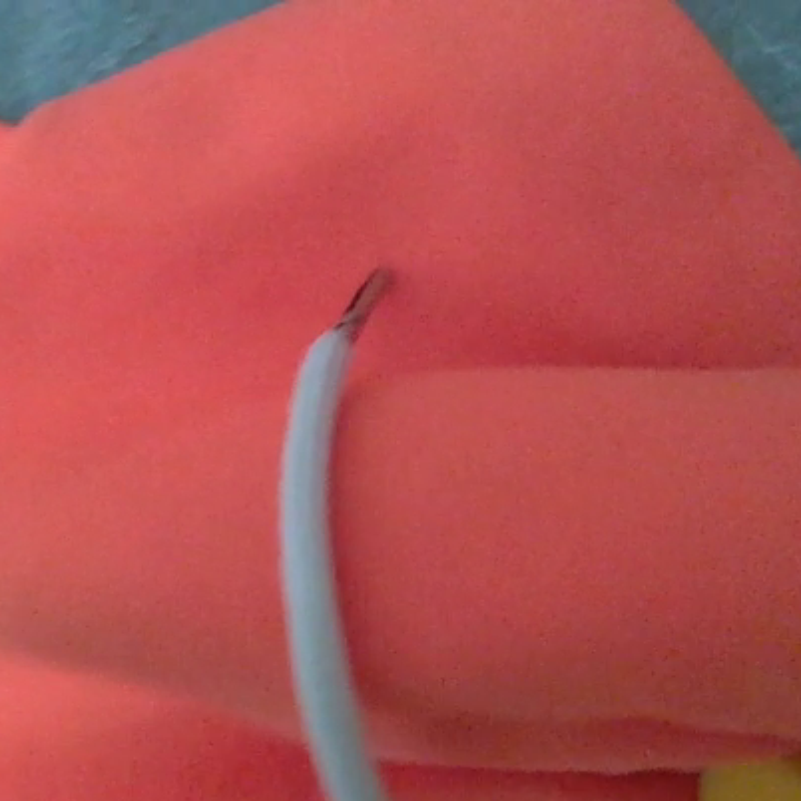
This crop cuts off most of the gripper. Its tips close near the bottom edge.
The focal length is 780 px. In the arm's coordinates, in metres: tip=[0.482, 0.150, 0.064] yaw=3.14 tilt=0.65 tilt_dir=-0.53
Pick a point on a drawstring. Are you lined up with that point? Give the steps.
Drawstring: pixel (331, 658)
Spot straight below the gripper: (312, 764)
Gap right in the picture ≈ 0.005 m
Gap up in the picture ≈ 0.015 m
Picture right, in the arm's axes = (cos(yaw), sin(yaw)) = (cos(3.14), sin(3.14)) = (-1.000, 0.002)
Picture up, in the arm's axes = (-sin(yaw), cos(yaw)) = (-0.002, -1.000)
Move = gap right · picture right + gap up · picture up = 0.005 · (-1.000, 0.002) + 0.015 · (-0.002, -1.000) = (-0.005, -0.015) m
Target = tip + move = (0.482, 0.150) + (-0.005, -0.015) = (0.477, 0.135) m
Distance to move = √((-0.005)² + (-0.015)²) = 0.016 m
Lined up (within 0.02 m)? 0.016 < 0.02, so yes
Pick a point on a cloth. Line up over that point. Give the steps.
Cloth: pixel (560, 538)
Spot straight below the gripper: (312, 764)
Gap right in the picture ≈ 0.027 m
Gap up in the picture ≈ 0.030 m
Picture right, in the arm's axes = (cos(yaw), sin(yaw)) = (cos(3.14), sin(3.14)) = (-1.000, 0.002)
Picture up, in the arm's axes = (-sin(yaw), cos(yaw)) = (-0.002, -1.000)
Move = gap right · picture right + gap up · picture up = 0.027 · (-1.000, 0.002) + 0.030 · (-0.002, -1.000) = (-0.027, -0.030) m
Target = tip + move = (0.482, 0.150) + (-0.027, -0.030) = (0.455, 0.120) m
Distance to move = √((-0.027)² + (-0.030)²) = 0.040 m
Lined up to begin with (within 0.02 m)? 0.040 ≥ 0.02, so no
